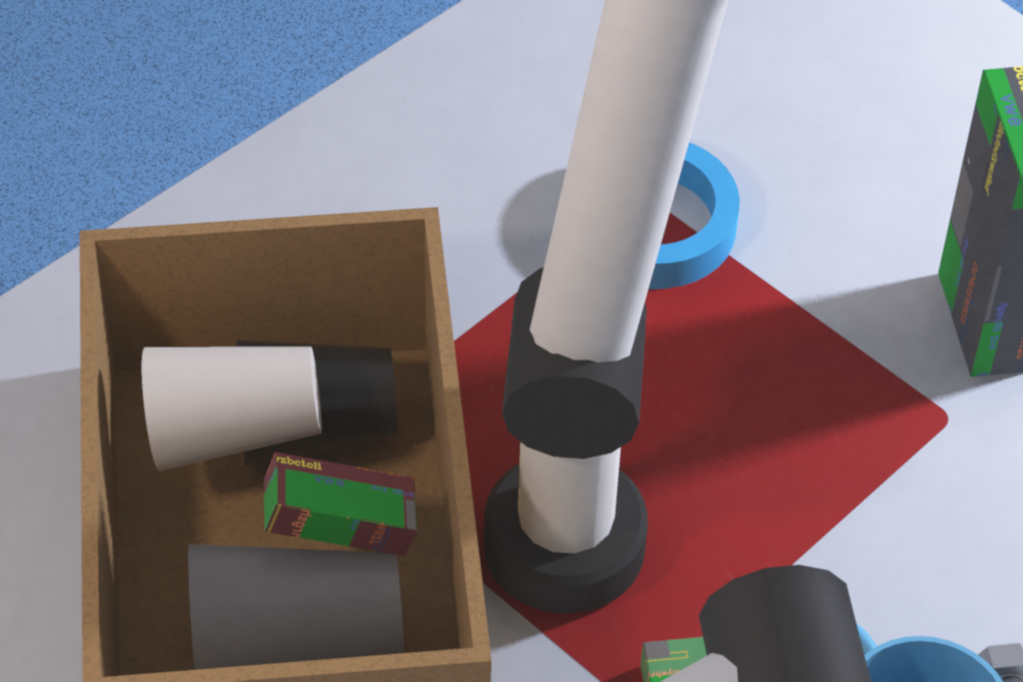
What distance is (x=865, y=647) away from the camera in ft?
4.554

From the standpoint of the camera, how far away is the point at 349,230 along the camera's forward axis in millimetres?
1506

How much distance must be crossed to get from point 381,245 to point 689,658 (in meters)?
0.291

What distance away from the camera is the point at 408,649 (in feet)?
4.805

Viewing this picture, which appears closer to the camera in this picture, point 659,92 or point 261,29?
point 659,92

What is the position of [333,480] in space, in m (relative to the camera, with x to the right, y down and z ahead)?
(-0.094, 0.073, 1.414)

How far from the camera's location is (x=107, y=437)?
1.483 m

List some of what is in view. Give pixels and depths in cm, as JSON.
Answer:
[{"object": "box", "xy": [340, 504], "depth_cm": 140.4}]

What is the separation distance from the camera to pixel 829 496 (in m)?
1.538

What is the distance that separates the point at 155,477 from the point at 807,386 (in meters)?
0.385

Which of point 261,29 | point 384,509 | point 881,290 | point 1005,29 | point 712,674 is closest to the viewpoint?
point 712,674

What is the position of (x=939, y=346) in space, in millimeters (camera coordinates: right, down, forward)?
(256, 4, 1608)

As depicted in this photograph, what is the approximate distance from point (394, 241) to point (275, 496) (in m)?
0.193

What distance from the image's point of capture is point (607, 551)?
4.818 feet

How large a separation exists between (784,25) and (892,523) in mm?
401

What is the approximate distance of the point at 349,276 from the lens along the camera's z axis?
1537 mm

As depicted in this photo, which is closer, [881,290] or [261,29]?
[881,290]

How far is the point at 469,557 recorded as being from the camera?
136.3cm
